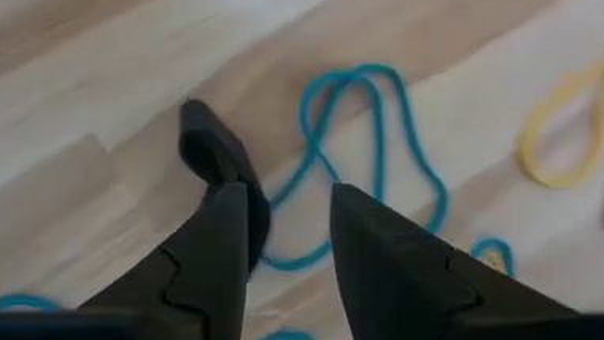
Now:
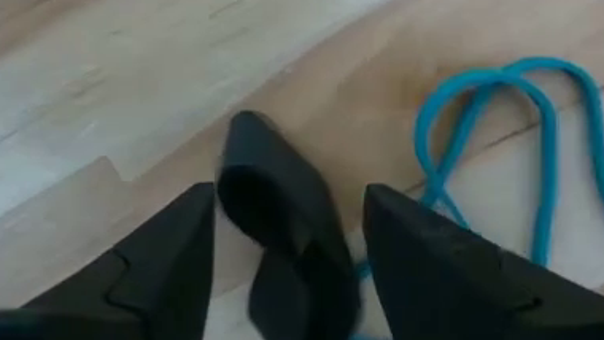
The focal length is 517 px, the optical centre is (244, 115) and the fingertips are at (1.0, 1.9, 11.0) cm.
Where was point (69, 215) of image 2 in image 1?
[63, 176]
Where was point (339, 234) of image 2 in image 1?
[256, 181]
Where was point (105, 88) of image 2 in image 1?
[94, 85]
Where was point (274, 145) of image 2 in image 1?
[214, 124]
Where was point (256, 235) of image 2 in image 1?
[201, 175]
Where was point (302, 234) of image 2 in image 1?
[231, 176]
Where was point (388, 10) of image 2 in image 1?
[279, 36]
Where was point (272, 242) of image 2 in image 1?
[211, 179]
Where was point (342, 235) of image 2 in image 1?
[258, 182]
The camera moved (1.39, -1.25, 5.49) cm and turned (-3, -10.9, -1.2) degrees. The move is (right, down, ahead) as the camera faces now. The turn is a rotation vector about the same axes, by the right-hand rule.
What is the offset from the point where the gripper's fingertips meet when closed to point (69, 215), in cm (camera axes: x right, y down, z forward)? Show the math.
Same point in image 1: (63, 176)
Lens distortion: small
Without the rotation = (63, 176) rotated by (3, 10.9, 1.2) degrees = (167, 144)
Disparity in x = 167 - 69 = 98 px
Pixels from centre = 167 - 244 = -77 px
Depth = (focal length * move right - pixels from centre * move ahead) / disparity = (517 * 1.39 - (-77) * 5.49) / 98 = (718.63 - (-422.73)) / 98 = 1141.36 / 98 = 11.6 cm
Right of the camera = (x - centre x) * depth / focal length = (69 - 244) * 11.6 / 517 = -3.9 cm
Down from the camera = (y - centre y) * depth / focal length = (215 - 115) * 11.6 / 517 = 2.2 cm
Offset = (right, down, depth) - fingertips = (-3.9, 2.2, 11.6) - (1.0, 1.9, 11.0) = (-4.9, 0.3, 0.6) cm
Between the fingers? maybe
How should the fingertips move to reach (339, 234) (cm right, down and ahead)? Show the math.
Same point in image 1: (256, 181)
Lens distortion: small
Without the rotation = (256, 181) rotated by (3, 10.9, 1.2) degrees = (355, 156)
Disparity in y = 156 - 234 = -78 px
Pixels from centre = 156 - 115 = 41 px
Depth = (focal length * move down - pixels from centre * move ahead) / disparity = (517 * (-1.25) - 41 * 5.49) / (-78) = (-646.25 - 225.09) / (-78) = -871.34 / (-78) = 11.2 cm
Right of the camera = (x - centre x) * depth / focal length = (339 - 244) * 11.2 / 517 = 2.1 cm
Down from the camera = (y - centre y) * depth / focal length = (234 - 115) * 11.2 / 517 = 2.6 cm
Offset = (right, down, depth) - fingertips = (2.1, 2.6, 11.2) - (1.0, 1.9, 11.0) = (1.1, 0.7, 0.2) cm
Between the fingers? yes
